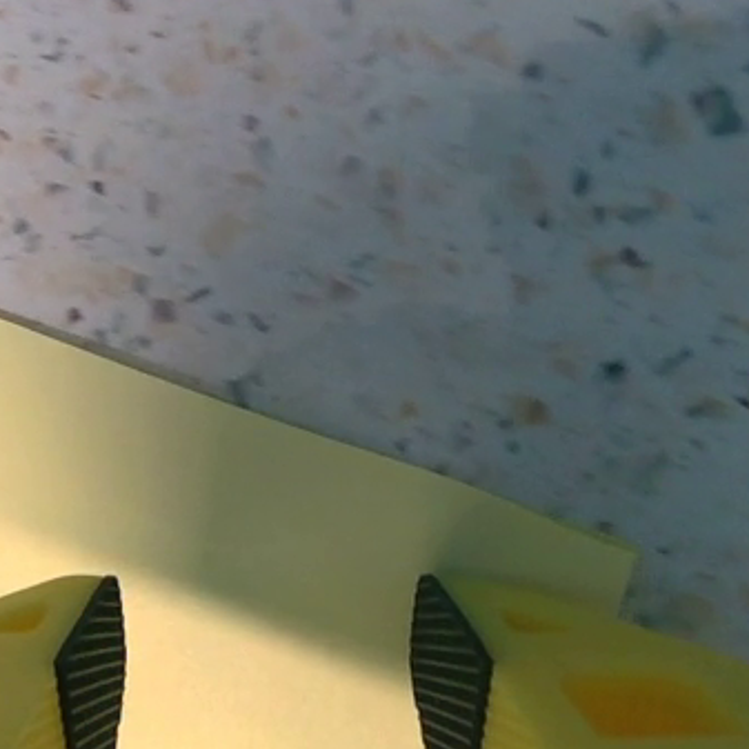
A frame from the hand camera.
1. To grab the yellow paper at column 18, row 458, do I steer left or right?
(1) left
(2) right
(1)
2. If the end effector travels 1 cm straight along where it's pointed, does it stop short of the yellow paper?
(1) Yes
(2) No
(1)
